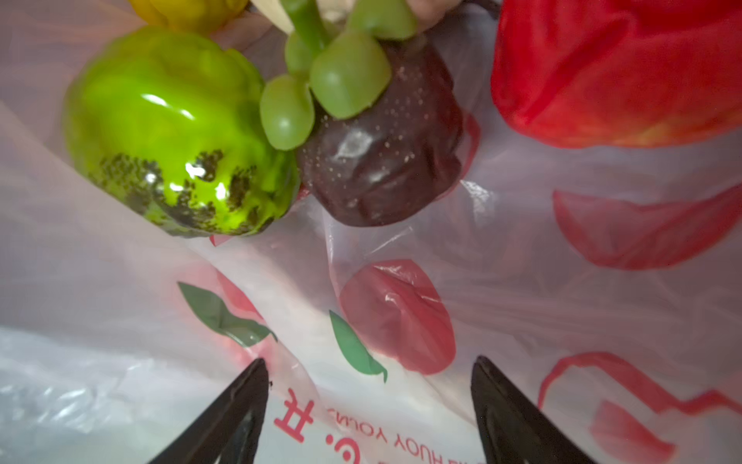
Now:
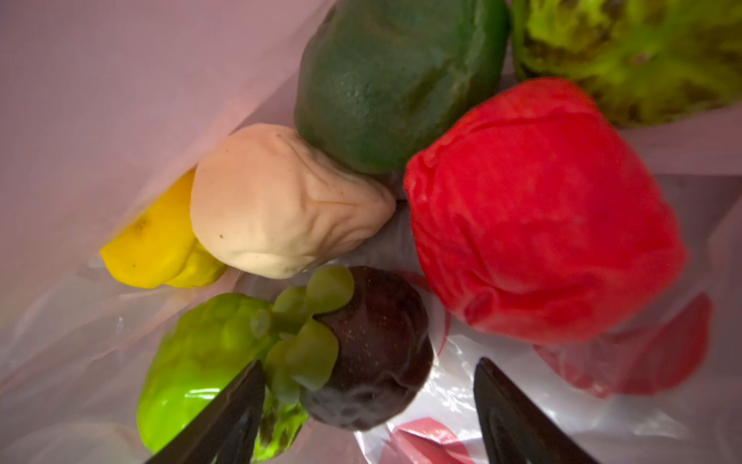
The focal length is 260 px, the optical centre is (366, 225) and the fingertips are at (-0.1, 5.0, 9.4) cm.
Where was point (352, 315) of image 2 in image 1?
[405, 56]
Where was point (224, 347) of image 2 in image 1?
[202, 70]
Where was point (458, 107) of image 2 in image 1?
out of view
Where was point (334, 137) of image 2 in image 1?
out of view
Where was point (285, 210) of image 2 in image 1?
out of view
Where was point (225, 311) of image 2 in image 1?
[207, 42]
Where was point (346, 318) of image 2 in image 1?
[399, 55]
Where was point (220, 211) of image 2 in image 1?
out of view
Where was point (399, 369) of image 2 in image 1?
[446, 141]
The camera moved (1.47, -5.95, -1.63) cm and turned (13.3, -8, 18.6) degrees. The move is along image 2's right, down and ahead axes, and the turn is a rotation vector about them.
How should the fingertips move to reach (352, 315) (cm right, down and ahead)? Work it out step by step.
Same point in image 1: (405, 56)
Lens distortion: small
Corrected for the turn = (405, 56) rotated by (-13.3, 8, -18.6) degrees = (394, 121)
Shift in y = 121 - 315 = -194 px
Pixels from centre = 121 - 225 = -104 px
Depth = (focal length × move down - pixels from centre × move ahead) / shift = (260 × (-5.95) - (-104) × (-1.63)) / (-194) = (-1547 - 169.52) / (-194) = -1716.52 / (-194) = 8.8 cm
Right of the camera ≈ -0.5 cm
Down from the camera ≈ 2.9 cm
Offset = (right, down, depth) - fingertips = (-0.5, 2.9, 8.8) - (-0.1, 5.0, 9.4) = (-0.4, -2.1, -0.6) cm
Between the fingers? no
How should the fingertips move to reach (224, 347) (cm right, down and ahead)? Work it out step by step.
Same point in image 1: (202, 70)
Lens distortion: small, but non-square pixels can throw off triangulation
Estimated depth ≈ 10.7 cm
Right of the camera ≈ -5.8 cm
Down from the camera ≈ 4.7 cm
Offset = (right, down, depth) - fingertips = (-5.8, 4.7, 10.7) - (-0.1, 5.0, 9.4) = (-5.7, -0.3, 1.3) cm
Between the fingers? no
